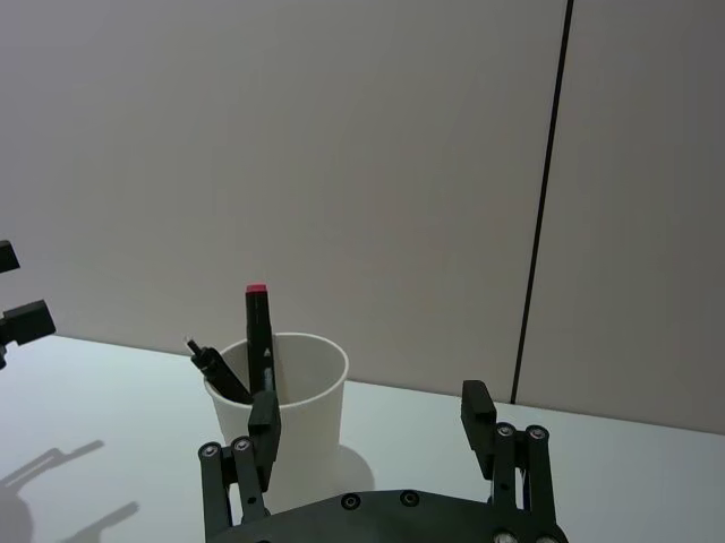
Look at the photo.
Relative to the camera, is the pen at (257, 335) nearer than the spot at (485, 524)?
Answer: No.
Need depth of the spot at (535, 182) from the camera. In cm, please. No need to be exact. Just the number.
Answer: 36
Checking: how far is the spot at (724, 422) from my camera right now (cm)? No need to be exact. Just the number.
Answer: 39
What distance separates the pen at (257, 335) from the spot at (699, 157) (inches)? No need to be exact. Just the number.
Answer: 13
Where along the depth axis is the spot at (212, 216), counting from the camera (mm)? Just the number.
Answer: 436
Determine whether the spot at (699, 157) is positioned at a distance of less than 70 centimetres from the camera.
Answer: Yes.
